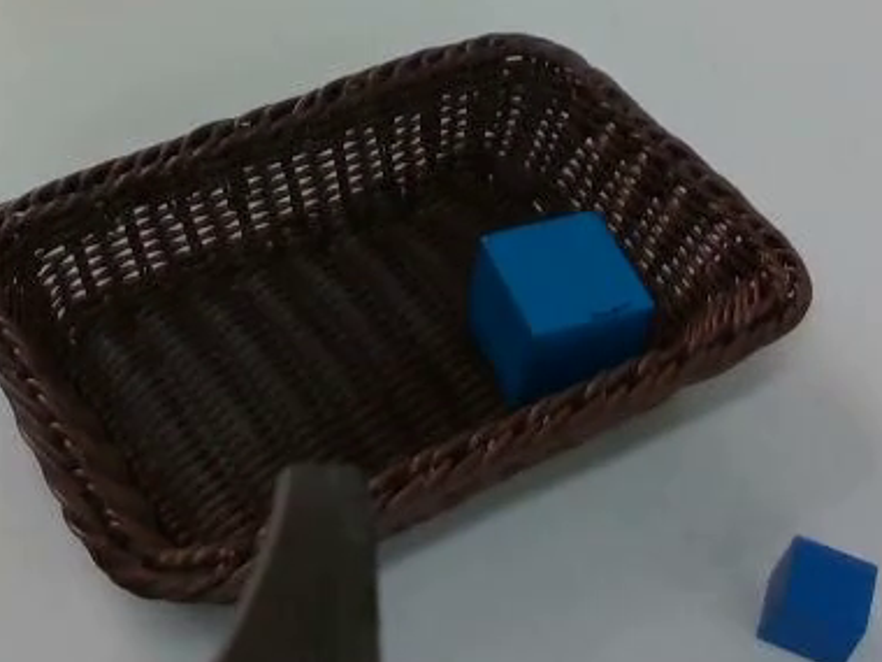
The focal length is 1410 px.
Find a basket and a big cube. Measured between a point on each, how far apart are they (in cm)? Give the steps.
Basket: at (24, 349), depth: about 50.5 cm
Big cube: at (558, 300), depth: about 52.8 cm
Gap across the image: about 19.6 cm
Depth gap = 52.8 - 50.5 = 2.3 cm
Straight-line distance = sqrt(gap across the image^2 + depth gap^2) = sqrt(19.6^2 + 2.3^2) = 19.7 cm
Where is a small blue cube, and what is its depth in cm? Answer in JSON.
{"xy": [818, 602], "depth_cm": 48.6}
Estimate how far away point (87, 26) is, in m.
0.744
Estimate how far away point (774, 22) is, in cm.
75.9
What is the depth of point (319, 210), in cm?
62.7
